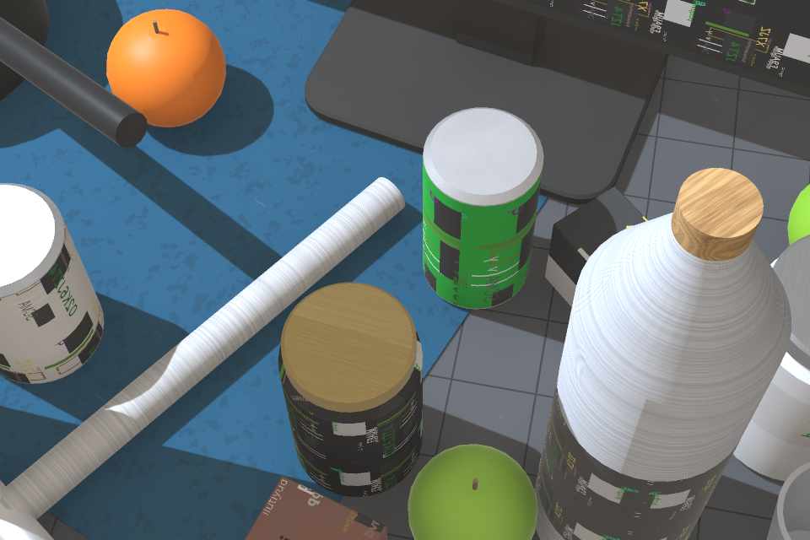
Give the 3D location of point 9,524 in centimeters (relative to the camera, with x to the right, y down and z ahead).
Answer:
(-21.3, 13.7, 69.7)

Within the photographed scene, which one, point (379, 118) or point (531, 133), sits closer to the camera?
point (531, 133)

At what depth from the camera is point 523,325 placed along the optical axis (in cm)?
78.8

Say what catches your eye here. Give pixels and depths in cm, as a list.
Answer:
- can [479,206]: 69.1 cm

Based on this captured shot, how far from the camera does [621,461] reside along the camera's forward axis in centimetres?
56.3

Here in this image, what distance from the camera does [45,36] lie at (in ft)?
2.960

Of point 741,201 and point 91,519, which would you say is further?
point 91,519

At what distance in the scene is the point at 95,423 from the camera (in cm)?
72.8

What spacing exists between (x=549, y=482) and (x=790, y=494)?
0.127 m

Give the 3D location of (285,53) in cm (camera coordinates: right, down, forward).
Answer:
(-8.3, -15.1, 89.8)

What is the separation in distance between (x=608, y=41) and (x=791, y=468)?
327 millimetres

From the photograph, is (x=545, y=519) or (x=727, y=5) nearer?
(x=545, y=519)

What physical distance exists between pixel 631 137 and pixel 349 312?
0.287 meters

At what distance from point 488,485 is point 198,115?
1.074 feet

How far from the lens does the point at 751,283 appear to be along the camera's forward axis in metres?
0.483

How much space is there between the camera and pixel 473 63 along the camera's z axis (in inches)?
34.59

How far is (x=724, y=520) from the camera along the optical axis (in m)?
0.723

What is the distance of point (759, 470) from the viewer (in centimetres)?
72.8
